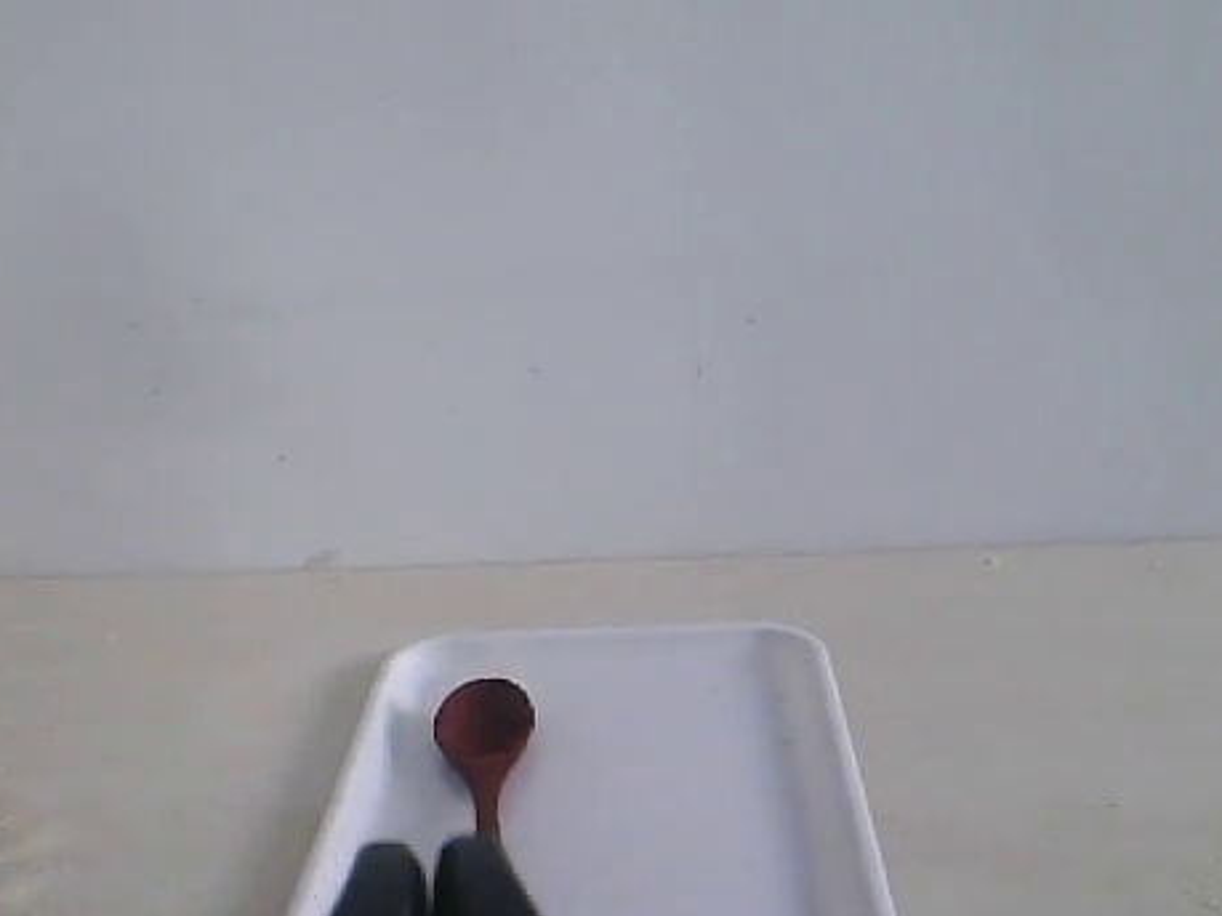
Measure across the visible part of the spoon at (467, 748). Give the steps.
Real size ~ 3.4 cm
Opposite edges: (436, 738), (514, 763)
Size in the image = sqrt((514 - 436)**2 + (763 - 738)**2) = 82 px
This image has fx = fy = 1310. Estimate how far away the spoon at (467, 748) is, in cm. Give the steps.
Distance from the camera = focal length * real size / size in the image = 1310 * 3.4 / 82 = 54.3 cm
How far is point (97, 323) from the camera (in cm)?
67.7
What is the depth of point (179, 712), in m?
0.60
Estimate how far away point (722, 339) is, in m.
0.62
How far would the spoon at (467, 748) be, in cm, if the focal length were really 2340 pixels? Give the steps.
Distance from the camera = focal length * real size / size in the image = 2340 * 3.4 / 82 = 97.0 cm
